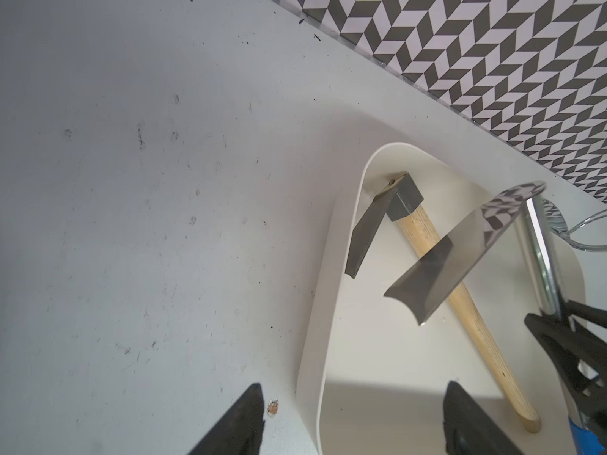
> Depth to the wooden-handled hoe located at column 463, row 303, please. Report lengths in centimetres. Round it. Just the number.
28
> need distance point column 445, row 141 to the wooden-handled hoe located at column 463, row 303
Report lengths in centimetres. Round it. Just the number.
24
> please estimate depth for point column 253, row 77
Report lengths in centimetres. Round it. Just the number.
29
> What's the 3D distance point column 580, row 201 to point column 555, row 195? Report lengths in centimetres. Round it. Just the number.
13
